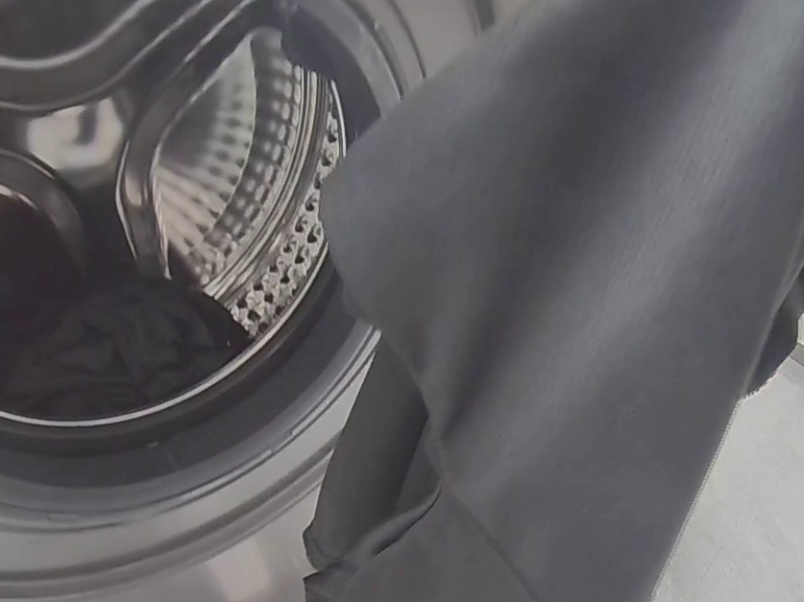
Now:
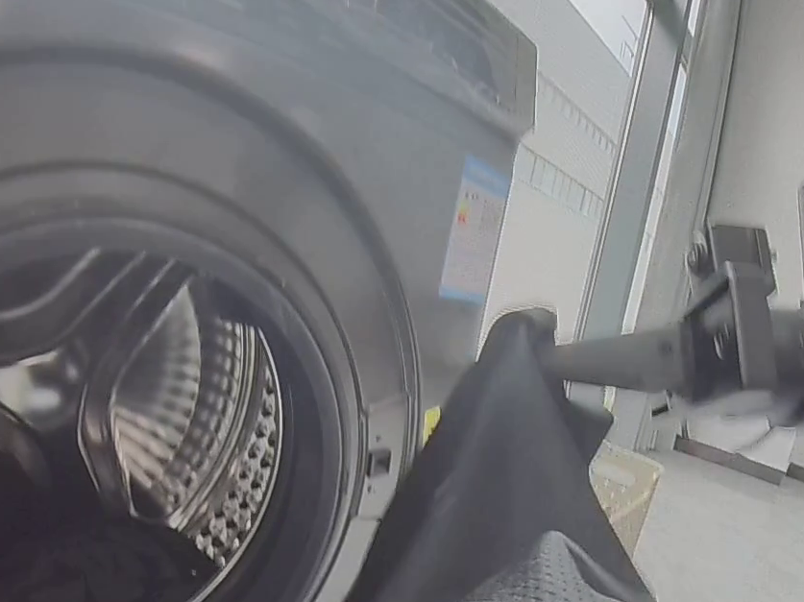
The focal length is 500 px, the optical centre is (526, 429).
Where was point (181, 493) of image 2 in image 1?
[219, 262]
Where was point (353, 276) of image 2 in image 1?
[452, 32]
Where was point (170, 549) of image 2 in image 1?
[206, 314]
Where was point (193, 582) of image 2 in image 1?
[227, 351]
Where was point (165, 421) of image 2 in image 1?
[209, 186]
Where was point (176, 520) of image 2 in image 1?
[212, 290]
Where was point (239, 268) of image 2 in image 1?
out of view
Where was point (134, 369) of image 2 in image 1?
[181, 129]
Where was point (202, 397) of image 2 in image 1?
[250, 165]
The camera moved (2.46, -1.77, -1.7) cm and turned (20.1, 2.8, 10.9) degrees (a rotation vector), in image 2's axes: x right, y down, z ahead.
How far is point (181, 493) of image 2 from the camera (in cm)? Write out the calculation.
Same point in image 1: (219, 262)
Lens distortion: too large to triangulate
Depth ≈ 54.3 cm
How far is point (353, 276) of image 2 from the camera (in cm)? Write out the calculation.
Same point in image 1: (452, 32)
Lens distortion: too large to triangulate
Depth ≈ 30.6 cm
